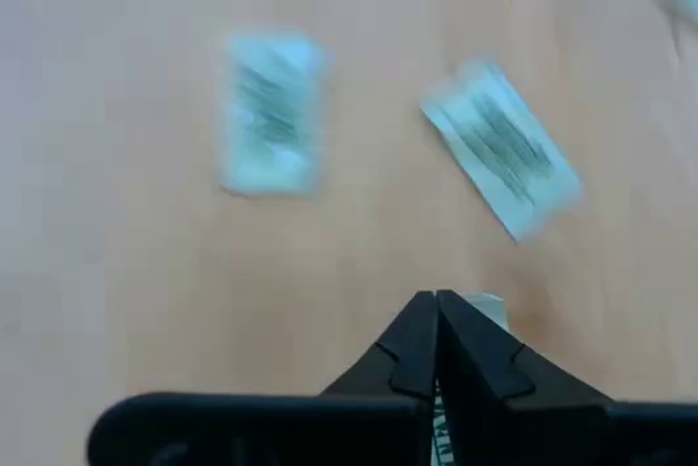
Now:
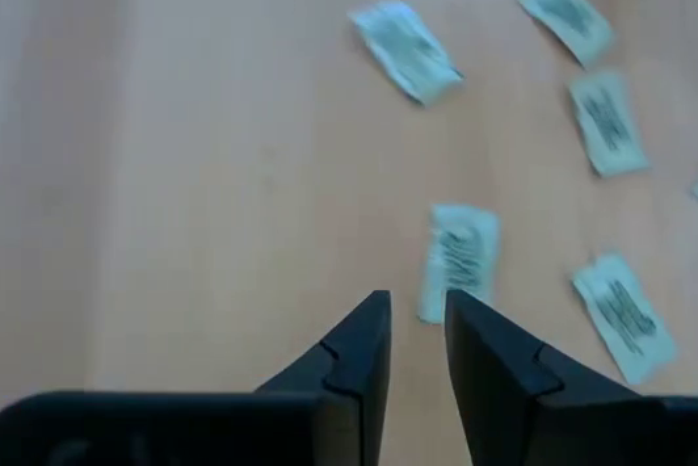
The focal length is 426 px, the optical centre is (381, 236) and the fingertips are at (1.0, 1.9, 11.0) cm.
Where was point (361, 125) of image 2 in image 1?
out of view
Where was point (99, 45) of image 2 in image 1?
out of view
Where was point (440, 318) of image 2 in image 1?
[260, 190]
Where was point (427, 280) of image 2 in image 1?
[231, 140]
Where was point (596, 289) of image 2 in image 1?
[458, 117]
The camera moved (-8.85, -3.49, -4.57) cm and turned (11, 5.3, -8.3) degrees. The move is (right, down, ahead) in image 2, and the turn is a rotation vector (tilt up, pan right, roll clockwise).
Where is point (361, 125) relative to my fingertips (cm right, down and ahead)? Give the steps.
Same point in image 1: out of view, so can't triangulate
Depth by eye ≈ 21.7 cm
Right of the camera = (x - centre x) · depth / focal length = (361 - 381) · 21.7 / 426 = -1.0 cm
Down from the camera = (y - centre y) · depth / focal length = (125 - 236) · 21.7 / 426 = -5.7 cm
Offset = (right, down, depth) - fingertips = (-1.0, -5.7, 21.7) - (1.0, 1.9, 11.0) = (-2.0, -7.6, 10.7) cm
Would the fingertips close on that exact spot? no
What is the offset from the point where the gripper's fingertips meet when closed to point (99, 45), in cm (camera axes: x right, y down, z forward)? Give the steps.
Same point in image 1: out of view, so can't triangulate
Depth by eye ≈ 21.0 cm
Right of the camera ≈ -14.2 cm
Down from the camera ≈ -9.6 cm
Offset = (right, down, depth) - fingertips = (-14.2, -9.6, 21.0) - (1.0, 1.9, 11.0) = (-15.2, -11.5, 10.0) cm
Would the fingertips close on that exact spot? no
